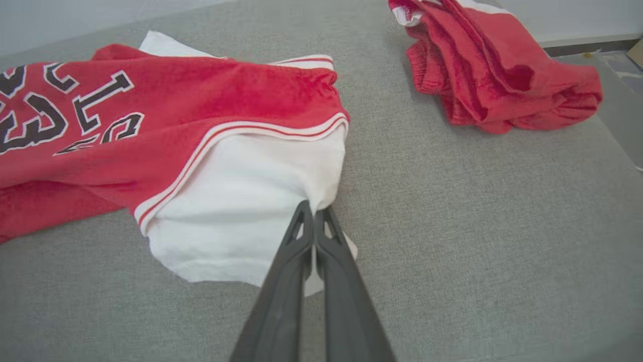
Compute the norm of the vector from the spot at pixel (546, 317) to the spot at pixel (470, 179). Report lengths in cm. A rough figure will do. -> 11
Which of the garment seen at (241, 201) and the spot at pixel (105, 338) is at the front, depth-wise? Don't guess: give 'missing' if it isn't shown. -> garment seen at (241, 201)
